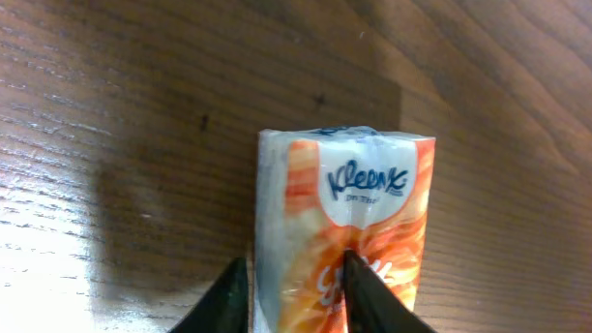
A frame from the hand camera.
How far away does the surface at <64, 297> sit from the point where this was shot?
1) 2 in
2) 3 in
Answer:
2
Compute the norm of the vector from the surface at <414, 40> to the surface at <18, 141>.
1) 5 in
2) 3 in
Answer:
1
what's the gap in depth from the surface at <134, 75> to the surface at <578, 173>
1) 4 in
2) 6 in
Answer:
1
Which one's further back, the surface at <458, 326> or the surface at <169, 227>?
1) the surface at <169, 227>
2) the surface at <458, 326>
Answer:
2
How far into the scene is the surface at <414, 40>, counting from the camera?
1) 8 in
2) 5 in
Answer:
2
Find the depth of the surface at <18, 141>. Round it.
Answer:
3 in.
